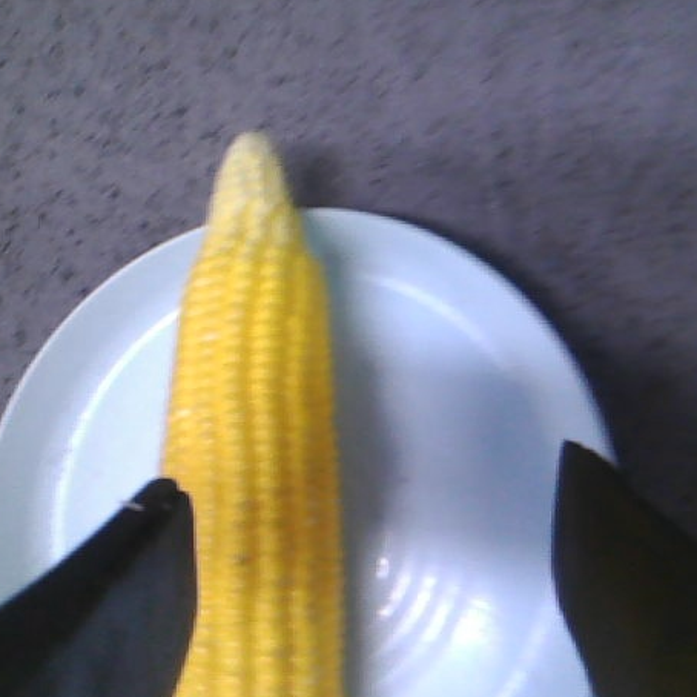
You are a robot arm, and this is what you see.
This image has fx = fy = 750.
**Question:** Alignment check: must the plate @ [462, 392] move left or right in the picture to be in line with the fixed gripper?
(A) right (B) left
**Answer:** B

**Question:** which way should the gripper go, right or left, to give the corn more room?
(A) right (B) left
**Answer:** A

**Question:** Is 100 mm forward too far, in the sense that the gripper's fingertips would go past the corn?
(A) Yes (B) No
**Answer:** A

